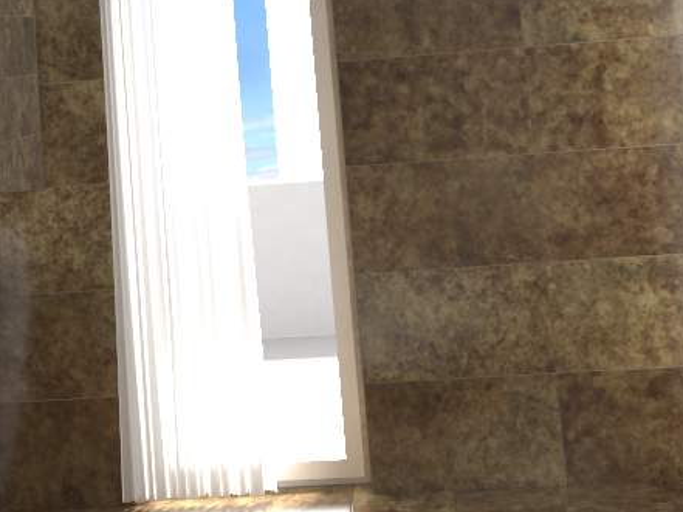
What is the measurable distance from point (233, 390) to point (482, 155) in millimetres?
1146

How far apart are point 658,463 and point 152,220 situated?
6.01 ft

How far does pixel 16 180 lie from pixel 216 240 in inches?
28.8

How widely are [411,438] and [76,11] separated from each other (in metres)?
1.82

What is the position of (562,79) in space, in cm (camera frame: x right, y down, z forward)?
(75, -58, 457)

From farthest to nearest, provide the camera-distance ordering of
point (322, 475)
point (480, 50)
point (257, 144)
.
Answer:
point (257, 144), point (322, 475), point (480, 50)

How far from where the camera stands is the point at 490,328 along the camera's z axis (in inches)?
186

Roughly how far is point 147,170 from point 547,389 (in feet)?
4.94

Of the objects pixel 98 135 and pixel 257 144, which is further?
pixel 257 144

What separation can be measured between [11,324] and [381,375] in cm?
128

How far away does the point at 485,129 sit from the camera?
461cm

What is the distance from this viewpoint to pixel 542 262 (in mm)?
4667

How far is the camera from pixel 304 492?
4.88m

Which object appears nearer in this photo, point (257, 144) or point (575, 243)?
point (575, 243)

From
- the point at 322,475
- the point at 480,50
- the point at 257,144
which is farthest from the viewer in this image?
the point at 257,144

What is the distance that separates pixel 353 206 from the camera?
4.67m

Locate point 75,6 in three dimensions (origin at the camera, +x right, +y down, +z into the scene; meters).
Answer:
(-0.93, -0.85, 4.62)

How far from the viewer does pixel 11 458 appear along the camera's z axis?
488 centimetres

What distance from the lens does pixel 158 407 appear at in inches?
188

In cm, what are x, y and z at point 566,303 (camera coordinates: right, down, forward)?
(74, 14, 469)

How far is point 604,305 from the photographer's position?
4680 mm

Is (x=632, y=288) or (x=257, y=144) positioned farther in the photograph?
(x=257, y=144)

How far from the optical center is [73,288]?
15.7 feet
